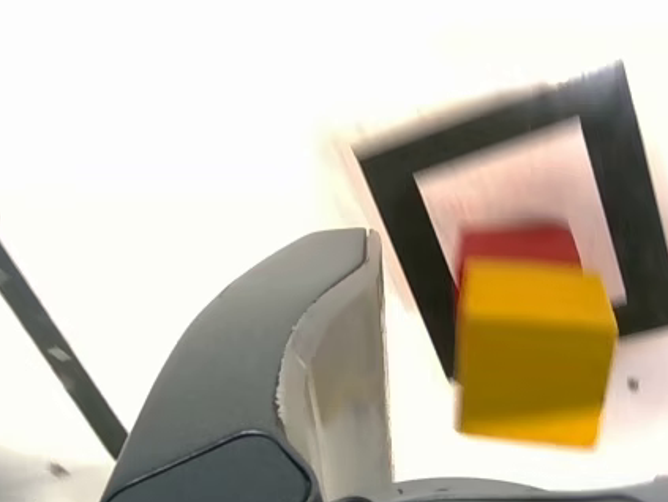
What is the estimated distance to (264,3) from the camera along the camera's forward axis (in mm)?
224

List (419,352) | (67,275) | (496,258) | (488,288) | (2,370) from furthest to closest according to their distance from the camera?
1. (2,370)
2. (67,275)
3. (419,352)
4. (496,258)
5. (488,288)

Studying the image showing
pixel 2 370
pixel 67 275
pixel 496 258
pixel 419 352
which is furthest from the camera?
pixel 2 370

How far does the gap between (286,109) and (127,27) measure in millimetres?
67

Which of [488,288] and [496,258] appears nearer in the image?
[488,288]

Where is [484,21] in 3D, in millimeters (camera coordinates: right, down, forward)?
(51, -77, 209)

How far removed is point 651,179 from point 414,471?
0.17 metres

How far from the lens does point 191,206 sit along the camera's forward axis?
0.26m

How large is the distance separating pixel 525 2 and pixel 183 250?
0.17 m

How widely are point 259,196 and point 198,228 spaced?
0.03 metres

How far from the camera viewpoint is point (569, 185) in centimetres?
22.1

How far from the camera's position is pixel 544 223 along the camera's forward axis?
0.23 meters

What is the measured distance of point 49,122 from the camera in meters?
0.26

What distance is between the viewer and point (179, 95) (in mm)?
245

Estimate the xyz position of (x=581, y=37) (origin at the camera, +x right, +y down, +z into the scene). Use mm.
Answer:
(82, -71, 203)

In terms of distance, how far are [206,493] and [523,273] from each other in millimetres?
143

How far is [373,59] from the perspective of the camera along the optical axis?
0.22 metres

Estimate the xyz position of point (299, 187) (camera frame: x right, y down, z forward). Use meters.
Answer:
(-0.013, -0.025, 0.247)

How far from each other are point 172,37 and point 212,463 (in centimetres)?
20.1

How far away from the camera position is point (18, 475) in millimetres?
354

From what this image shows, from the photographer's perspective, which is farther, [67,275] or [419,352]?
[67,275]

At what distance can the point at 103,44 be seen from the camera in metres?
0.24

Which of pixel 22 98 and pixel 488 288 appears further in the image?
pixel 22 98
